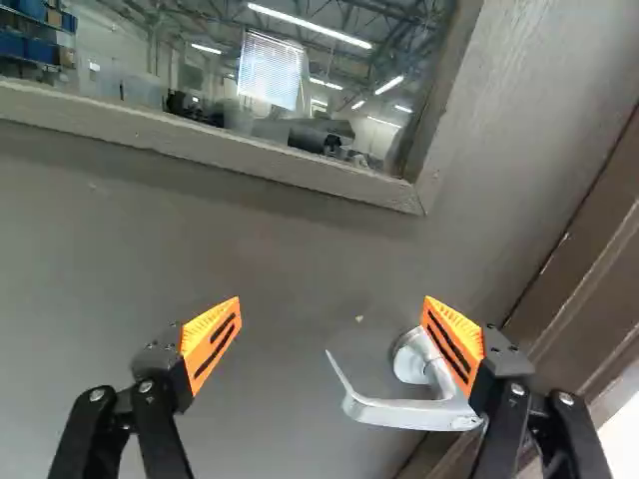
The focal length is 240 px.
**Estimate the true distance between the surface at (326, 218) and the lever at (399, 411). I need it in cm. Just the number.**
16.3

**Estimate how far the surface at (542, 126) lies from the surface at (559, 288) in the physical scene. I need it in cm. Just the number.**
13.8

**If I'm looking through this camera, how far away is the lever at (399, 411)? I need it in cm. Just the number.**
18.7

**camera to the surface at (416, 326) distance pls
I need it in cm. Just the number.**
24.3

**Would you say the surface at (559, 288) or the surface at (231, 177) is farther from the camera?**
surface at (559, 288)

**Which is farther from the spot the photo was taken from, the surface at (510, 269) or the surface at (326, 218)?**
surface at (510, 269)

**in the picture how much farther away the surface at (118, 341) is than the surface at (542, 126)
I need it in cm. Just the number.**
4.7

